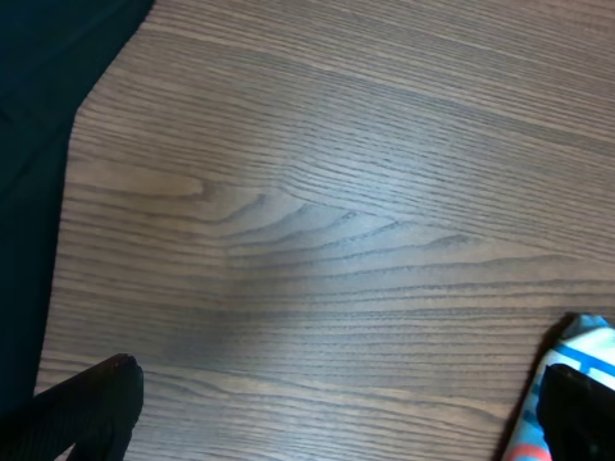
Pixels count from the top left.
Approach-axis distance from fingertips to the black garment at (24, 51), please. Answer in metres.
0.189 metres ahead.

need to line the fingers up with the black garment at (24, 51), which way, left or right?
I'd say left.

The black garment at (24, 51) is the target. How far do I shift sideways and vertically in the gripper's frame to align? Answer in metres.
The gripper should go 0.185 metres to the left and 0.061 metres up.

